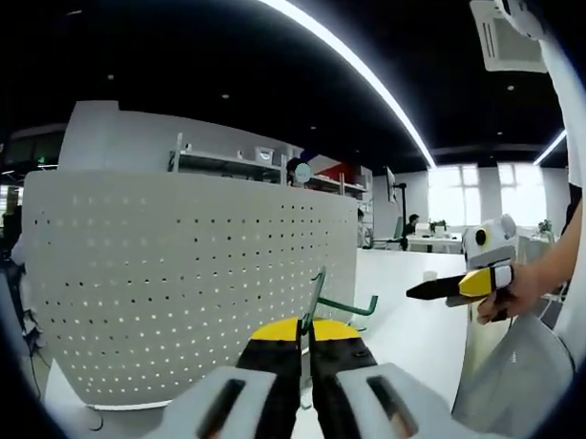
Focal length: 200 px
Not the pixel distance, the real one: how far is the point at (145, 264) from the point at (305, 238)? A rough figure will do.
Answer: 294 millimetres
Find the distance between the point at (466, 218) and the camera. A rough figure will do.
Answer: 3956 millimetres
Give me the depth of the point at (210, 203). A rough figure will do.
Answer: 270 millimetres
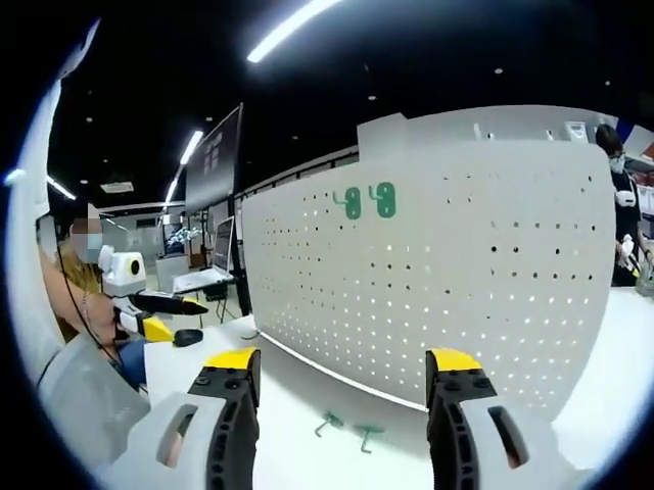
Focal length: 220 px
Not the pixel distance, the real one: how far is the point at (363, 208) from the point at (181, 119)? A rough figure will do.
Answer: 3286 millimetres
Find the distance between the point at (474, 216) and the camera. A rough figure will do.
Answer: 195 millimetres
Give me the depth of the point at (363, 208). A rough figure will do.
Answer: 286 millimetres
